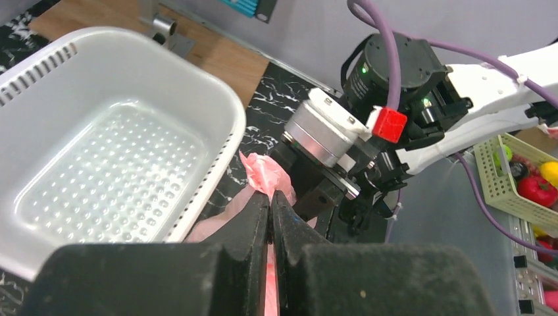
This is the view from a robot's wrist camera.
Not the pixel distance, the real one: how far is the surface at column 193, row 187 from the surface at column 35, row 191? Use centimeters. 23.5 centimeters
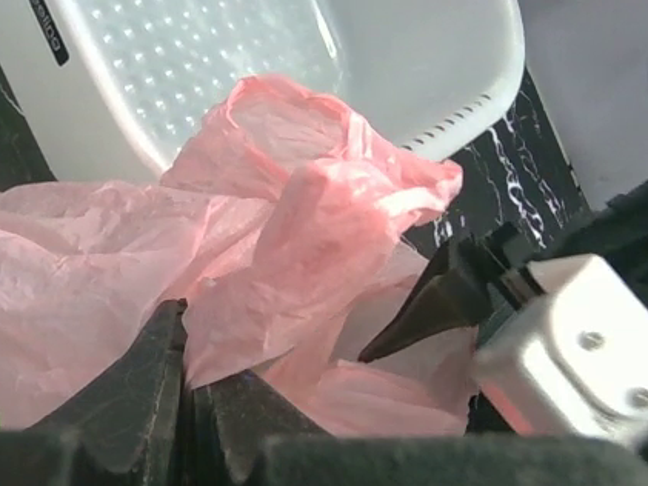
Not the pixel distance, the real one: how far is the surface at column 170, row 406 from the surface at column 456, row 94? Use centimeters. 42.4 centimeters
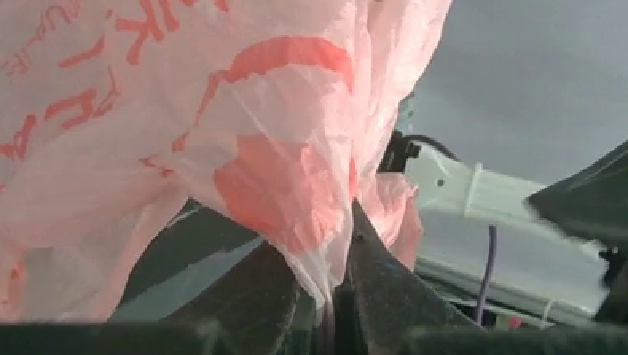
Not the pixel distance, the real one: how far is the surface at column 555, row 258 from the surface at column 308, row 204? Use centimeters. 86.1 centimeters
